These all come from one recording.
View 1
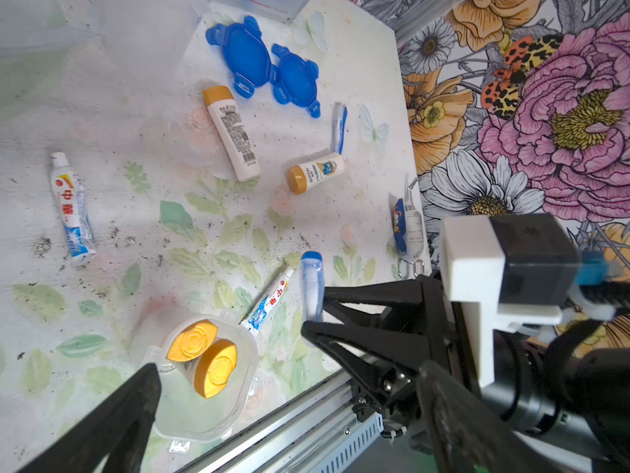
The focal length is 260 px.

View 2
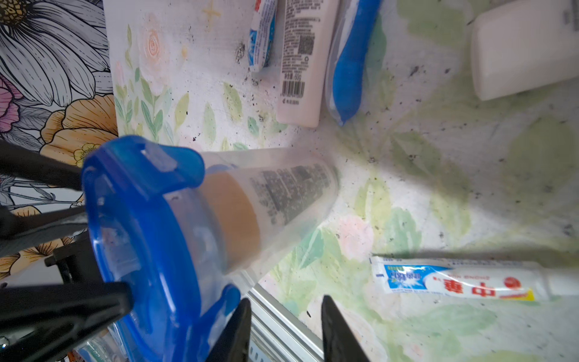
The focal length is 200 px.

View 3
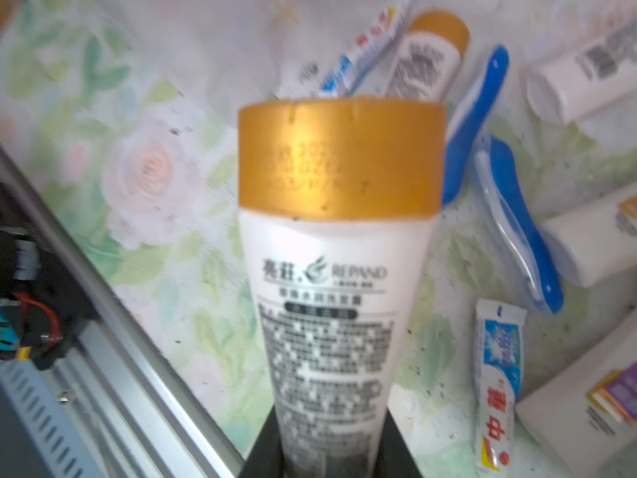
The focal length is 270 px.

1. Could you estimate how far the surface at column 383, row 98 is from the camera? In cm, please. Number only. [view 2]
14.3
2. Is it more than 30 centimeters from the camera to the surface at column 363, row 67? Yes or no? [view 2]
no
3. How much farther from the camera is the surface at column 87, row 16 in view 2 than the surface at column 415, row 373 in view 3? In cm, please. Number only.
23.4
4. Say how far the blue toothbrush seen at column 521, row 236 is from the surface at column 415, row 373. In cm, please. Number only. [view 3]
10.0
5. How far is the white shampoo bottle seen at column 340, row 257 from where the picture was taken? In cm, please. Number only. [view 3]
4.7
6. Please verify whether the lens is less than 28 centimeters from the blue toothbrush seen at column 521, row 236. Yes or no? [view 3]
yes
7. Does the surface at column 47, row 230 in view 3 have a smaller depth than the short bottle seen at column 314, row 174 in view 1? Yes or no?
yes
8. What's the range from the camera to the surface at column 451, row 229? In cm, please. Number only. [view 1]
13.1
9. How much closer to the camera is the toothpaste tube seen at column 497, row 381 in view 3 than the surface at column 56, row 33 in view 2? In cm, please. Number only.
22.6
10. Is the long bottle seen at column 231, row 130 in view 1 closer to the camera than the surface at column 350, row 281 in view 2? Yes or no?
no
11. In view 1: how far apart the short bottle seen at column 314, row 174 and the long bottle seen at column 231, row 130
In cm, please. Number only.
14.9
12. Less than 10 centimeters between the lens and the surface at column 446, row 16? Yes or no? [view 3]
no
